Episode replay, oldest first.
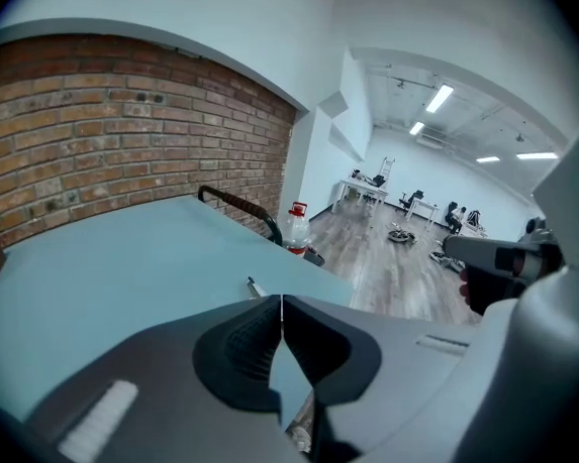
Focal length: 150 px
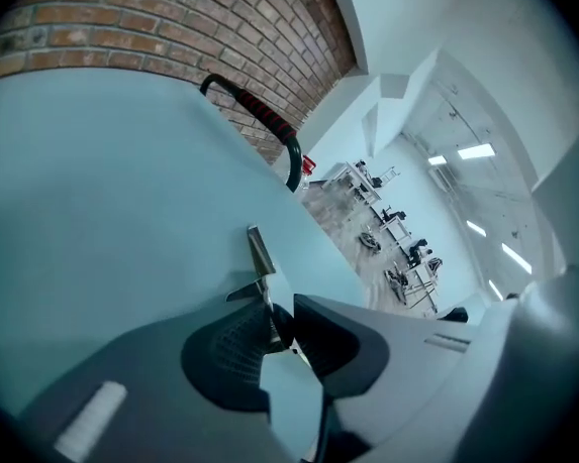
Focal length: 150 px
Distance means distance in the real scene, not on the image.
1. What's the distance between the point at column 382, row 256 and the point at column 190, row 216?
roughly 12.8 feet
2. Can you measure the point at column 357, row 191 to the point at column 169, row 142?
roughly 17.4 feet
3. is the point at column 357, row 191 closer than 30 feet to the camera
yes
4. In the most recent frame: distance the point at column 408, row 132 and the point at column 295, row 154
roughly 19.2 feet
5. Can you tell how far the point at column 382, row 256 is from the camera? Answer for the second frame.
roughly 10.6 feet
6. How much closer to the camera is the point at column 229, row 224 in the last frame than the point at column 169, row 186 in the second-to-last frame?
1.3 feet
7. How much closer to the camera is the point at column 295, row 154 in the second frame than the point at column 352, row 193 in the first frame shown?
15.4 feet
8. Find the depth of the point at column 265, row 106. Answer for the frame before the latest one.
roughly 2.7 feet
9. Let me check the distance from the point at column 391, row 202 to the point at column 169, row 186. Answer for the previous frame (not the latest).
roughly 20.5 feet
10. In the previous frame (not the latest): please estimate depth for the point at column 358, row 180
roughly 13.5 feet
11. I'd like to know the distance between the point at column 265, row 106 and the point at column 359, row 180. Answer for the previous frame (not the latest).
roughly 13.4 feet
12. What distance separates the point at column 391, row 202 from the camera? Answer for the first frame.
roughly 16.4 feet
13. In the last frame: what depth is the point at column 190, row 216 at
roughly 0.4 feet
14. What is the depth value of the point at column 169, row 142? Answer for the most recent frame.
roughly 0.5 feet
